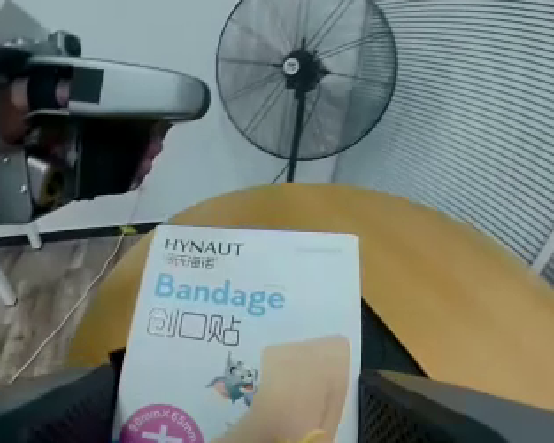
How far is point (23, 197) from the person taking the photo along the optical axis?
13.2 centimetres

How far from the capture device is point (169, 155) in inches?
57.30

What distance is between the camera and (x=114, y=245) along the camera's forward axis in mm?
1537

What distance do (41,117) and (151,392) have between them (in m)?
0.171

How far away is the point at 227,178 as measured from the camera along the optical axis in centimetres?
161.0

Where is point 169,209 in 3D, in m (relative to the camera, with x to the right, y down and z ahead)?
(-0.686, -0.082, 1.617)

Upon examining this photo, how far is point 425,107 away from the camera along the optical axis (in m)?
0.997

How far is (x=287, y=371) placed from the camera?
7.7cm

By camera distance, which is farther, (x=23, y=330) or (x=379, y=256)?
(x=23, y=330)

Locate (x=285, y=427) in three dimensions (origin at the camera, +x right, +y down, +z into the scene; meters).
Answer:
(0.004, 0.062, 0.067)

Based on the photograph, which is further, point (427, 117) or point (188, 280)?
point (427, 117)

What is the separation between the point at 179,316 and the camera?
83 millimetres

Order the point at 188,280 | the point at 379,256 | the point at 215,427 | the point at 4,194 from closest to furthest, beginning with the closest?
the point at 215,427 < the point at 188,280 < the point at 4,194 < the point at 379,256

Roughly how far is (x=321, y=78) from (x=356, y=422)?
1.233 m

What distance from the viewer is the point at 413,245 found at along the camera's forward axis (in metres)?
0.561

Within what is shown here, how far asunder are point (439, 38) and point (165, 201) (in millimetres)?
1615

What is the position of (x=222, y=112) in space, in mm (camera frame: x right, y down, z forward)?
(-290, -604, 1408)

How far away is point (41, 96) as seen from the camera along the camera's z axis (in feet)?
0.364

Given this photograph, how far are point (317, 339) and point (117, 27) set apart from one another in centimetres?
160.4

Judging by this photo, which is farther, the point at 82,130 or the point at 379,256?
the point at 379,256

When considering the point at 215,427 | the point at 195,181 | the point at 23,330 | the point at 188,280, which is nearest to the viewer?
the point at 215,427

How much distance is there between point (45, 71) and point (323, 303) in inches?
7.18

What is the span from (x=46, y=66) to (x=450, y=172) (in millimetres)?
1135
